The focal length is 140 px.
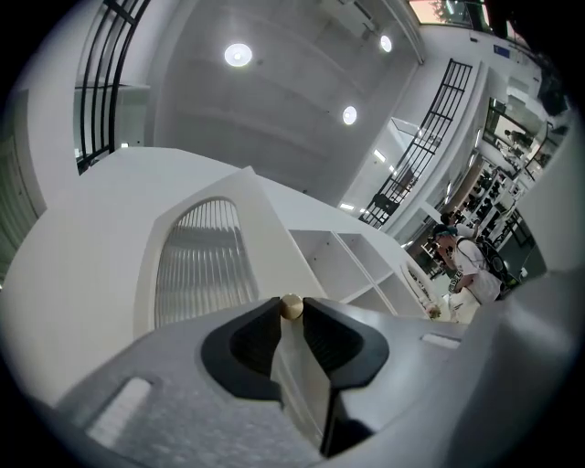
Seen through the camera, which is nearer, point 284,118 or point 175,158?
point 175,158

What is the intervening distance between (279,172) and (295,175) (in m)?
0.649

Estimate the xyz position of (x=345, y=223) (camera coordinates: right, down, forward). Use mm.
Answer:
(664, -110, 1651)

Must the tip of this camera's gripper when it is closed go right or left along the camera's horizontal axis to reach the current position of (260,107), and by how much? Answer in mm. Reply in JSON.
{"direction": "left", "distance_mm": 863}

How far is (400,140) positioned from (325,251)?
21.530ft

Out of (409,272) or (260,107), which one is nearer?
(409,272)

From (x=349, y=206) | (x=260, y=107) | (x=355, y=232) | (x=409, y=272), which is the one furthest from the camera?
(x=349, y=206)

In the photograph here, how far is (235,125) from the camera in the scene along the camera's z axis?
123.81 inches

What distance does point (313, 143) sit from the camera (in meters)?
4.219

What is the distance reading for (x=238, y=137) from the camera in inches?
133.53

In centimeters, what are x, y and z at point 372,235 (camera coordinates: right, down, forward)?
(113.6, 4.4, 178.1)

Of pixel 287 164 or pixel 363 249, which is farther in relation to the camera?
pixel 287 164

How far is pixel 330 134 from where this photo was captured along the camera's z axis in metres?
4.096

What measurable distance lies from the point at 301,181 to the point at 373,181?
9.631 feet

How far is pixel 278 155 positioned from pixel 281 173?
2.038 ft

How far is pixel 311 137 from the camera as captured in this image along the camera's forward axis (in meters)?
4.041

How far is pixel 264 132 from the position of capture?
3.547 m

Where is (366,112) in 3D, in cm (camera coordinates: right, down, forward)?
(256.0, -412.0, 352.0)

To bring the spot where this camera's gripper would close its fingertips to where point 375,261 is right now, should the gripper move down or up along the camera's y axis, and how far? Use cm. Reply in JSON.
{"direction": "down", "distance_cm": 12.3}

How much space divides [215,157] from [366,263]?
4.541 m

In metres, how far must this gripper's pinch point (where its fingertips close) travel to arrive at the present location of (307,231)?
0.501

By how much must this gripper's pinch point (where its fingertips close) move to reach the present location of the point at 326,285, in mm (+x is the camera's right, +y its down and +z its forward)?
(173, 223, 566)

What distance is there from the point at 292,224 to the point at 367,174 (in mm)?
5248

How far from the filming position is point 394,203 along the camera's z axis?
3.795m

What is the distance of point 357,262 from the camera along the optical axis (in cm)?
56.2

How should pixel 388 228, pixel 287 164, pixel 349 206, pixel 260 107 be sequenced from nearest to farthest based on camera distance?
pixel 260 107 < pixel 388 228 < pixel 287 164 < pixel 349 206

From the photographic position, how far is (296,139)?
3976 millimetres
